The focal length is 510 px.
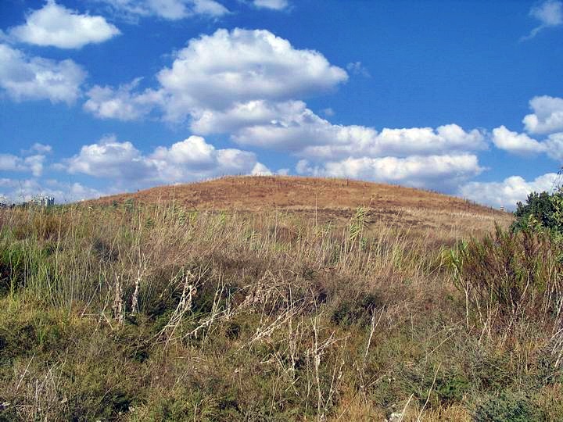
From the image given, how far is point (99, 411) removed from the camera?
3.82 metres

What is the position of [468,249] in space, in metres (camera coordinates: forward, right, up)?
(7.30, 2.70, -0.56)

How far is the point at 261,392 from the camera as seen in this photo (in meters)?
4.07

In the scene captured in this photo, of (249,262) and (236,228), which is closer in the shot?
(249,262)

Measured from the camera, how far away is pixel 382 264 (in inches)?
314

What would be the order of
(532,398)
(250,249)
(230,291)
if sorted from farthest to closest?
(250,249), (230,291), (532,398)

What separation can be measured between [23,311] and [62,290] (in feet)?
2.50

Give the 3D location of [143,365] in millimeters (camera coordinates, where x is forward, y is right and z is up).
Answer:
(4504, -1228, -1374)

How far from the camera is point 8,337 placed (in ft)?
15.1

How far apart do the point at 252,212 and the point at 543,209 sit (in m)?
12.4

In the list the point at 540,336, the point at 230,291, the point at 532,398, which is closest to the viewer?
the point at 532,398

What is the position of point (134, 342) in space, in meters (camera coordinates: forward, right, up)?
(4.86, -1.41, -1.26)

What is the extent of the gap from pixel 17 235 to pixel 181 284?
12.8 ft

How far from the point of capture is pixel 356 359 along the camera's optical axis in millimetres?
4863

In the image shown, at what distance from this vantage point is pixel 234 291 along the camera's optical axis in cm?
640

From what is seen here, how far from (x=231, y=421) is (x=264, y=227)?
696 cm

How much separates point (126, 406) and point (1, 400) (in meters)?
0.88

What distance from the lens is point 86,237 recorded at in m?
7.65

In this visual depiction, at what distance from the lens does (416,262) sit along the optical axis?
9562 millimetres

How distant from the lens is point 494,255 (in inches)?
242

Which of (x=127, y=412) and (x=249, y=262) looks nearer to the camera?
(x=127, y=412)

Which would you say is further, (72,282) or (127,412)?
(72,282)

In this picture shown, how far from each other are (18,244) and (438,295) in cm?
570
